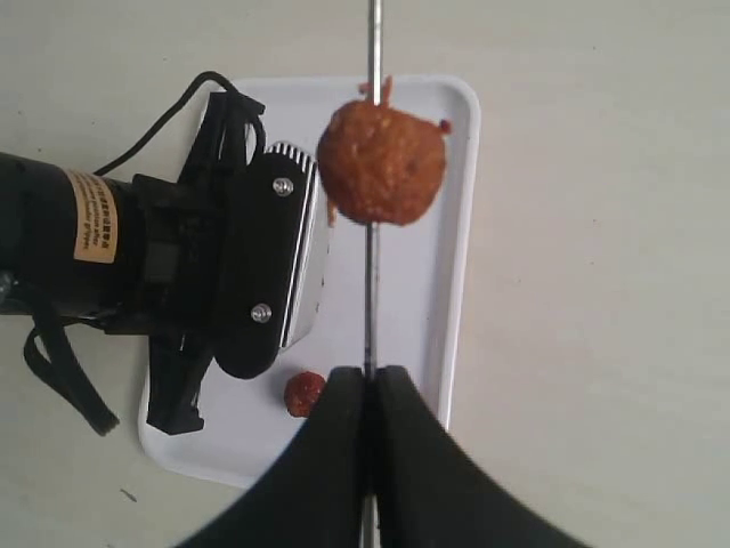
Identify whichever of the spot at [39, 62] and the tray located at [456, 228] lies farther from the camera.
The spot at [39, 62] is more distant.
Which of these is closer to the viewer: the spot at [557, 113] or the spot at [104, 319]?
The spot at [104, 319] is nearer the lens.
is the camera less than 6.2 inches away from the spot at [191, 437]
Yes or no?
no
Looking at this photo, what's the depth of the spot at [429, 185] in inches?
Roughly 3.8 inches.
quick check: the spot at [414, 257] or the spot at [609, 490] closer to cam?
The spot at [609, 490] sits closer.
